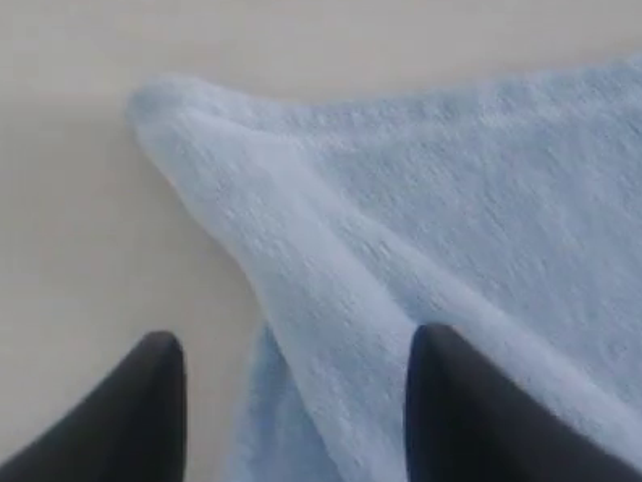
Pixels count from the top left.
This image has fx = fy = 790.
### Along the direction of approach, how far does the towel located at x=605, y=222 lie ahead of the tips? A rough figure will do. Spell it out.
twenty-two centimetres

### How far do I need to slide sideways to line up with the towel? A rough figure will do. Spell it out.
thirteen centimetres right

